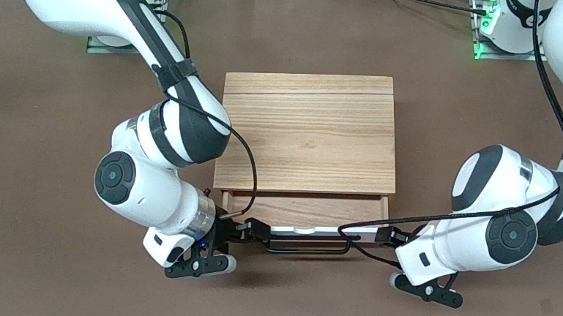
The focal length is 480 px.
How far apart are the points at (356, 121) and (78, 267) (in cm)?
69.7
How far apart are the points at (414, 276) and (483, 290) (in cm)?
41.7
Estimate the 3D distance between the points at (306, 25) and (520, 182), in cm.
86.2
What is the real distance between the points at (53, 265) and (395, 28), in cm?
103.6
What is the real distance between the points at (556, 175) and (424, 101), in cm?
61.3
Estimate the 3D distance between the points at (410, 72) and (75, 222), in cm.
90.1
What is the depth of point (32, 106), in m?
1.21
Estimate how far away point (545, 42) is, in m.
0.65
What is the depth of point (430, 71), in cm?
124.1
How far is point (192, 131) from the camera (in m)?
0.65
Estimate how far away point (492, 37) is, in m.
1.27
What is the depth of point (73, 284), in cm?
106.5
